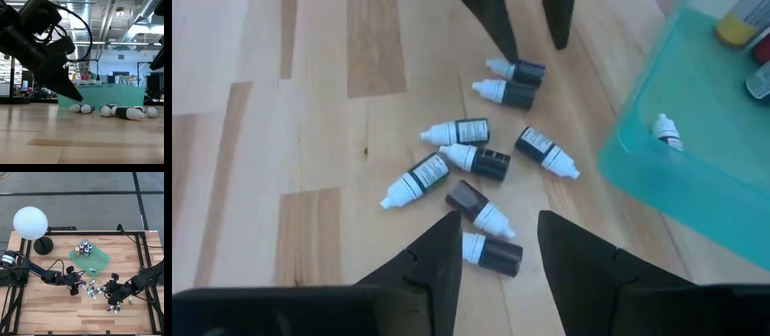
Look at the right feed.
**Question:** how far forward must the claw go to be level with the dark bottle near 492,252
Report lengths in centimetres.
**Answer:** 5.3 centimetres in the pointing direction.

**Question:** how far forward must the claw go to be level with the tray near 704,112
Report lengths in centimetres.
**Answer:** 15.8 centimetres in the pointing direction.

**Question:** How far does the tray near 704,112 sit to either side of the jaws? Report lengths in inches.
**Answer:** Approximately 7.3 inches to the right.

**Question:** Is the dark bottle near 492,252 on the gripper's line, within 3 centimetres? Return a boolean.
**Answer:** false

